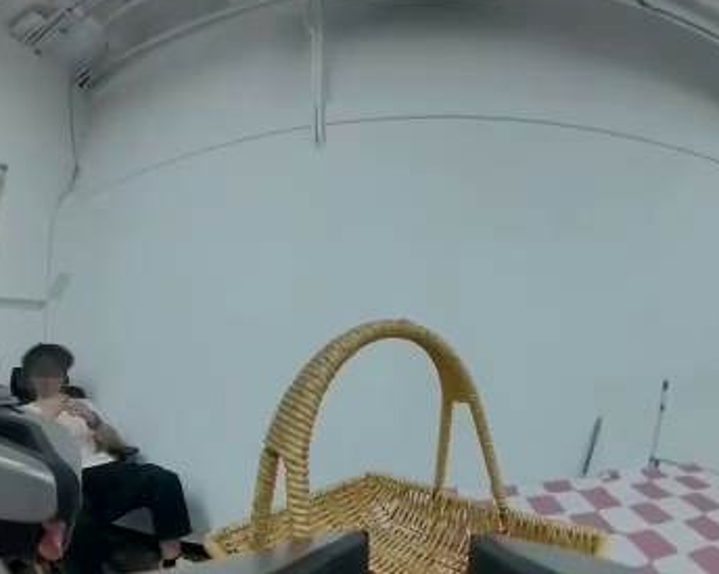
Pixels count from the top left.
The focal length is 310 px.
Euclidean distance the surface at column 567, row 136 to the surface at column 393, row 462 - 167 centimeters
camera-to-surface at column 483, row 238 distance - 125 centimeters
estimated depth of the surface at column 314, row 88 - 152 centimeters
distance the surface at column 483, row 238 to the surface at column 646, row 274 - 78 centimeters
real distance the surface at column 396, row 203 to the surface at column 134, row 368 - 150 centimeters
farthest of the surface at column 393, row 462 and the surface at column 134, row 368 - The surface at column 134, row 368
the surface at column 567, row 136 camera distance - 128 centimeters
